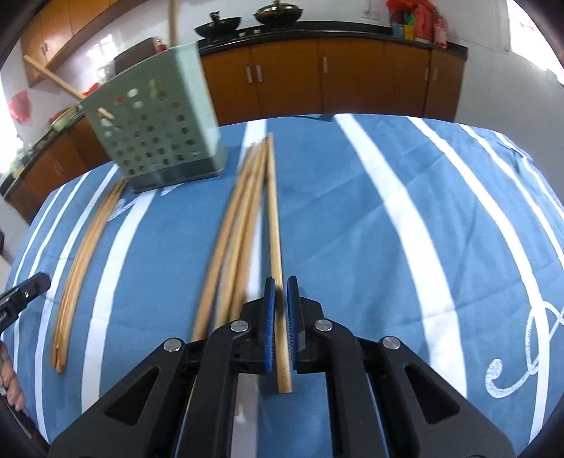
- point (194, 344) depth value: 7.1 cm.
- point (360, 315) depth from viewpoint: 11.2 cm.
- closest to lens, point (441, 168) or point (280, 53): Point (441, 168).
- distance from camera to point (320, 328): 7.6 cm.
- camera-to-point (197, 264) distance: 14.7 cm.
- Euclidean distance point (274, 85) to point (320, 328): 126.9 cm.
